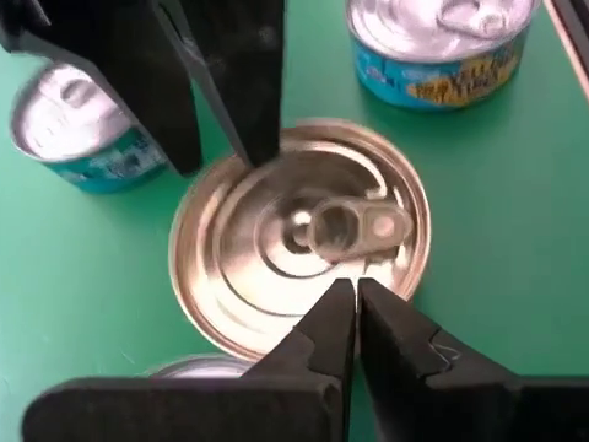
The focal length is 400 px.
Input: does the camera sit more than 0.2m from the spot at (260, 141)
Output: No
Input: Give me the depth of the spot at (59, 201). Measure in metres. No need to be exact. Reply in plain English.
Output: The camera is separated from the spot at (59, 201) by 0.22m.
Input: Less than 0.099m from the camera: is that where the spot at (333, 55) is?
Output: No
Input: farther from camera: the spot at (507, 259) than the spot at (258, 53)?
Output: Yes
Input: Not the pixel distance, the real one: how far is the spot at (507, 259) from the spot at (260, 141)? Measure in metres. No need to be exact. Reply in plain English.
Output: The distance separating the spot at (507, 259) and the spot at (260, 141) is roughly 0.10m.
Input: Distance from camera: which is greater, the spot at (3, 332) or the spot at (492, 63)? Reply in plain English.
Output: For the spot at (3, 332) versus the spot at (492, 63), the deeper object is the spot at (3, 332).
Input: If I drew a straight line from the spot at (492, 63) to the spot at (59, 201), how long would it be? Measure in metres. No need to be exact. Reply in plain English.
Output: The segment joining the spot at (492, 63) and the spot at (59, 201) has a length of 0.23m.
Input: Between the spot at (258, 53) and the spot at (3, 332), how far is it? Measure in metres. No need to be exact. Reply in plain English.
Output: The 3D distance between the spot at (3, 332) and the spot at (258, 53) comes to 0.18m.
